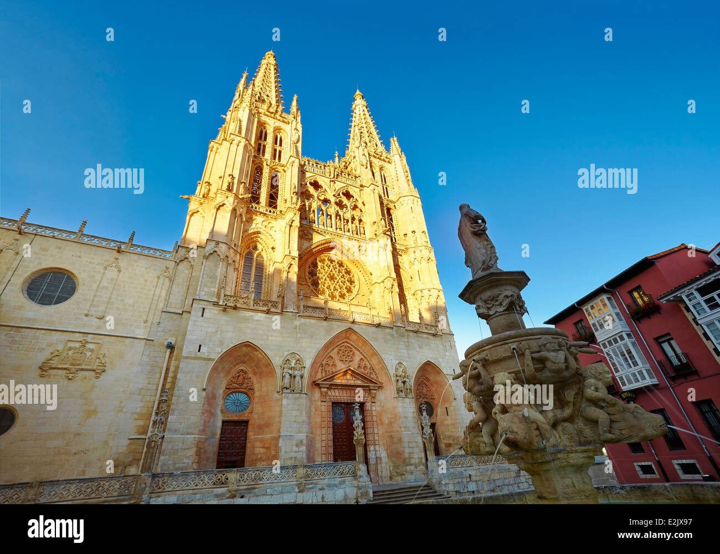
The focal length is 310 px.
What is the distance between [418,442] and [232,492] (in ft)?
28.0

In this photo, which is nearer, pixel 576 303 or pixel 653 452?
pixel 653 452

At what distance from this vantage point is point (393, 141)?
99.7 ft

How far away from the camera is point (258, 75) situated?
27047mm

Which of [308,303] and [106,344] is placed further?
[308,303]

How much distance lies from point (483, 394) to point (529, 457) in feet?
3.33

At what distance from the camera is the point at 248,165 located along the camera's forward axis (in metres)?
20.0

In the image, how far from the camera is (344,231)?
73.7ft

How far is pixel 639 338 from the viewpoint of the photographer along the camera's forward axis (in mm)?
15922

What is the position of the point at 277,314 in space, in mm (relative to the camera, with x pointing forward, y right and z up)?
(14680, -3951, -1810)

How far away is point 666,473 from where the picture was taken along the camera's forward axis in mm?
14094

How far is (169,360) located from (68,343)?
3473mm

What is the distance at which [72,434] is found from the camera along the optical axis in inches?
416

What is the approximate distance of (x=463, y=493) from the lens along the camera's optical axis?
10.7 m

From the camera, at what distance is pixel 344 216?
2348 centimetres

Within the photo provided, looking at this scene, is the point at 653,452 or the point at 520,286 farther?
the point at 653,452

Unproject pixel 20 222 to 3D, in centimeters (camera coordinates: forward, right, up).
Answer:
(1285, -1419, 226)

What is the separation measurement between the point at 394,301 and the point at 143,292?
12.7 metres

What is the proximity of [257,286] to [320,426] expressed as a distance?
803 cm

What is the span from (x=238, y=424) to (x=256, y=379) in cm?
186

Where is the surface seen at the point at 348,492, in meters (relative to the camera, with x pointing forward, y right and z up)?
(9.74, -0.38, -6.83)

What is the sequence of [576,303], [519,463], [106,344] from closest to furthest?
[519,463]
[106,344]
[576,303]

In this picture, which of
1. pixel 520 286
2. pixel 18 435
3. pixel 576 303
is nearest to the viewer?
pixel 520 286
